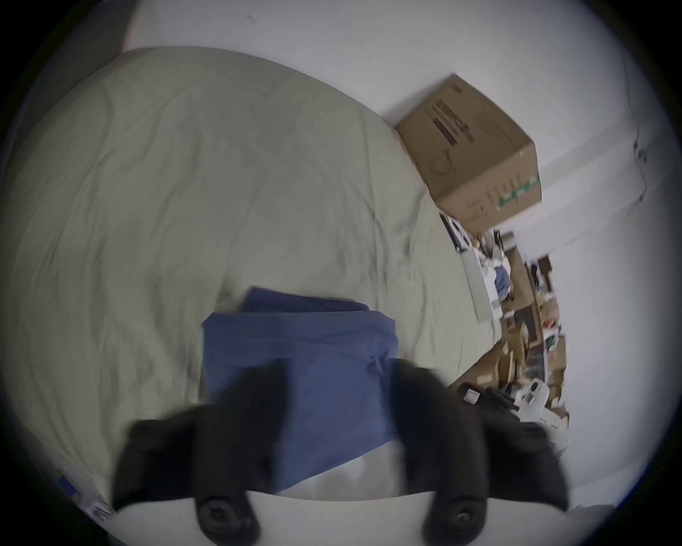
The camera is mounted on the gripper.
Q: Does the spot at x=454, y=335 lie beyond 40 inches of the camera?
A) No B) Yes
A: A)
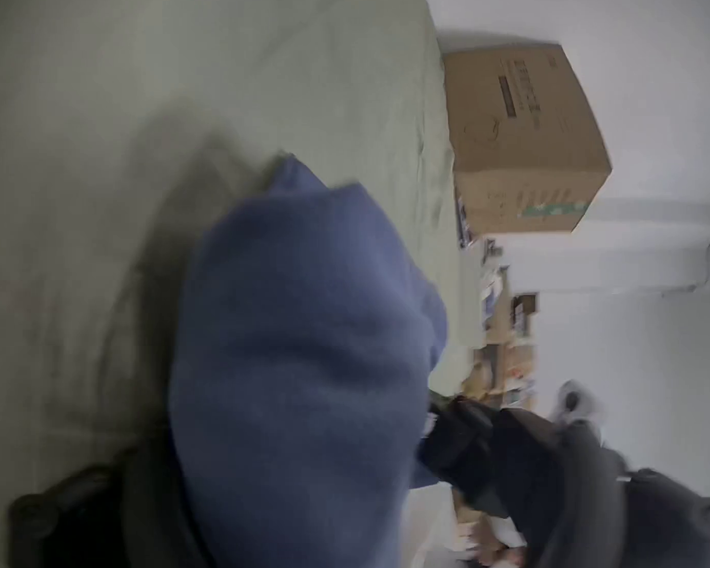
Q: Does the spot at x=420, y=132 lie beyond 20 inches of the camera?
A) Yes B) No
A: B)
